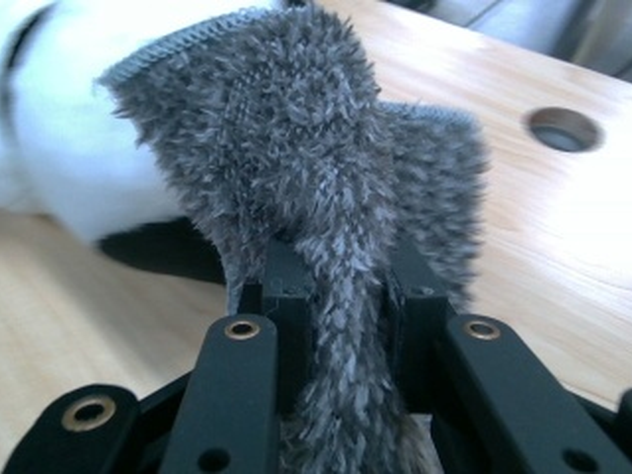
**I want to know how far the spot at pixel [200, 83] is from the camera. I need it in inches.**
3.7

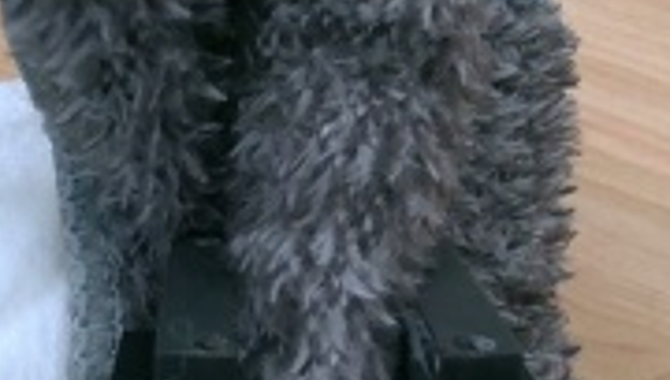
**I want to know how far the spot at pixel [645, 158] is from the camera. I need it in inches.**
10.7

